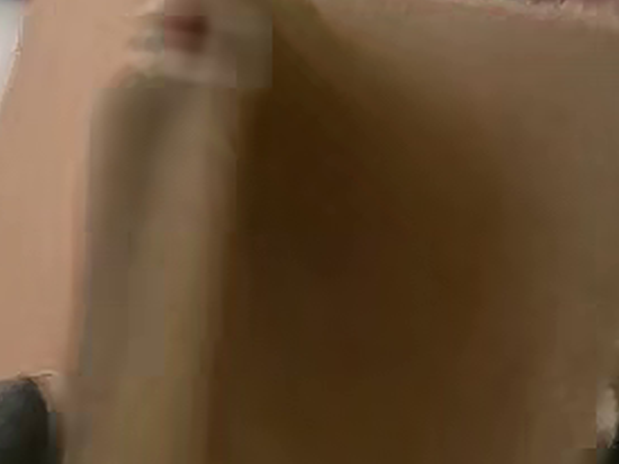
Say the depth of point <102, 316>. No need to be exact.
74 mm.
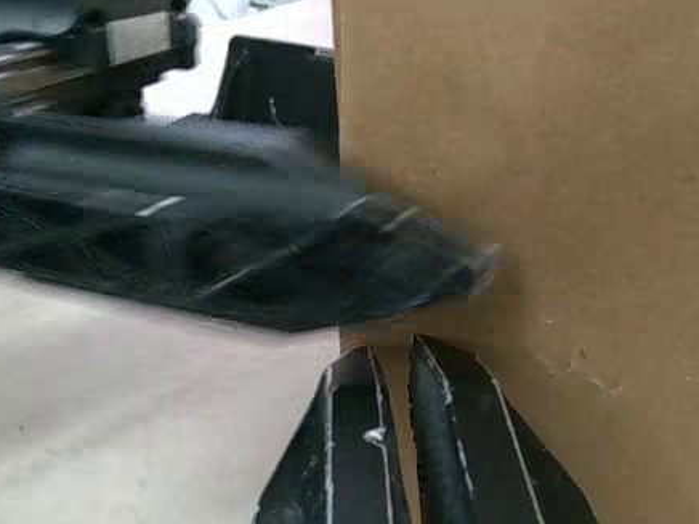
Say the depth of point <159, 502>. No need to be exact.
176 mm.
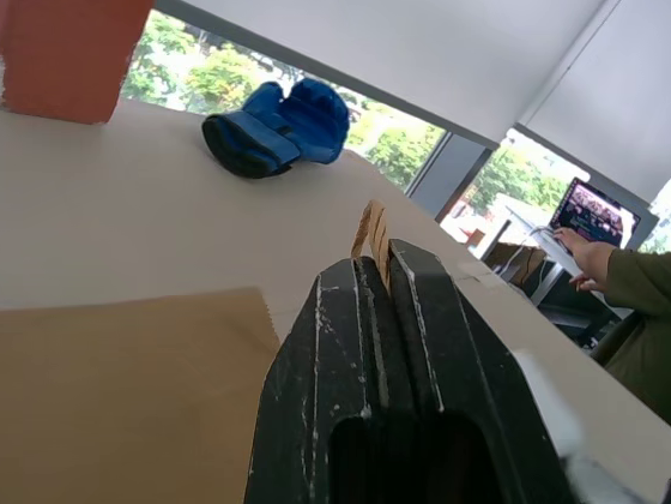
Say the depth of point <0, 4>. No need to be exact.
392 mm.
